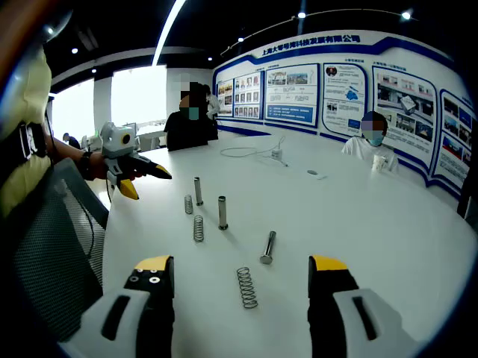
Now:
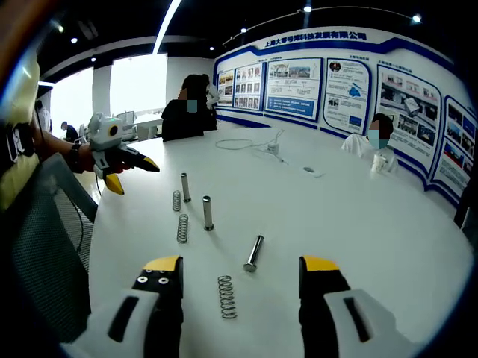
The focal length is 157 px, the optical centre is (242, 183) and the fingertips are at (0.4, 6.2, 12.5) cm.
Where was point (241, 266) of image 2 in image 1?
[257, 259]
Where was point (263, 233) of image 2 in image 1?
[274, 229]
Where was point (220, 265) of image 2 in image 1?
[236, 260]
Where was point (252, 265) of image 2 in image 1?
[269, 257]
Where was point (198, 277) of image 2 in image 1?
[216, 272]
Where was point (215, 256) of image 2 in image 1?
[231, 252]
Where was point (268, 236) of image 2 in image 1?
[278, 232]
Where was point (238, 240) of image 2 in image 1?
[251, 237]
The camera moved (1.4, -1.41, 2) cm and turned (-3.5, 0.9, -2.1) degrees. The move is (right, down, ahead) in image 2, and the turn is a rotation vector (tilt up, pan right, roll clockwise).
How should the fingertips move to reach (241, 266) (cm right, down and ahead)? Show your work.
Same point in image 1: (257, 259)
Lens distortion: too large to triangulate
Depth by eye ≈ 18.4 cm
Right of the camera ≈ -0.1 cm
Down from the camera ≈ 10.8 cm
Offset = (right, down, depth) - fingertips = (-0.1, 10.8, 18.4) - (0.4, 6.2, 12.5) = (-0.5, 4.6, 5.9) cm
Between the fingers? no
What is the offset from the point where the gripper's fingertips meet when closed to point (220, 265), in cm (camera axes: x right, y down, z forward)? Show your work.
Same point in image 1: (236, 260)
Lens distortion: too large to triangulate
Depth by eye ≈ 18.2 cm
Right of the camera ≈ -2.8 cm
Down from the camera ≈ 10.6 cm
Offset = (right, down, depth) - fingertips = (-2.8, 10.6, 18.2) - (0.4, 6.2, 12.5) = (-3.2, 4.4, 5.7) cm
Between the fingers? no
